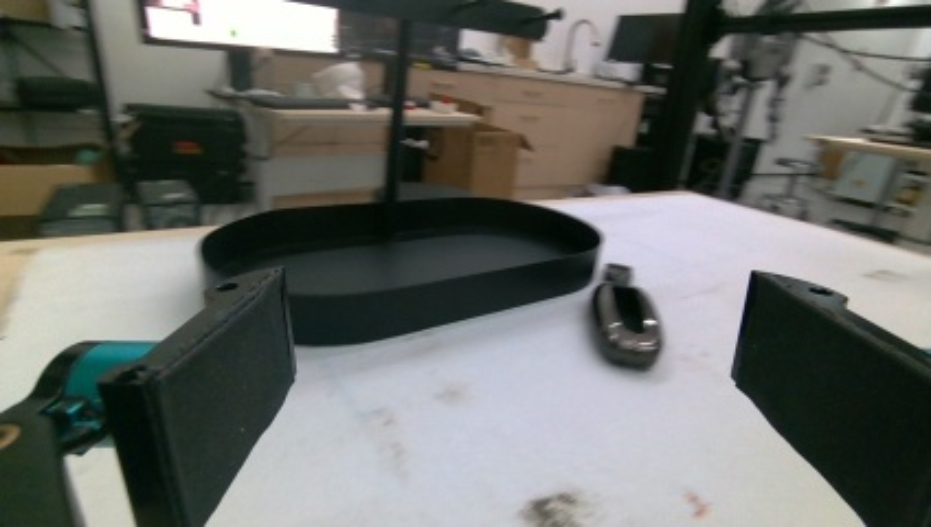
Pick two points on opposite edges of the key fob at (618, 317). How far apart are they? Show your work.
Actual size ~ 3.7 cm
Edges: (593, 317), (657, 317)
Size in pixels = 657 - 593 = 64 px
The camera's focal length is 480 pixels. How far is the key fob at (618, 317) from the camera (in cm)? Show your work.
Depth = focal length * actual size / size in pixels = 480 * 3.7 / 64 = 27.8 cm
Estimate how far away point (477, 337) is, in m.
0.275
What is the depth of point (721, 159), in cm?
366.9
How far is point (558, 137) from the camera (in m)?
3.197
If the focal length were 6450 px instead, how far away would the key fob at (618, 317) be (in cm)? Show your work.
Depth = focal length * actual size / size in pixels = 6450 * 3.7 / 64 = 372.9 cm
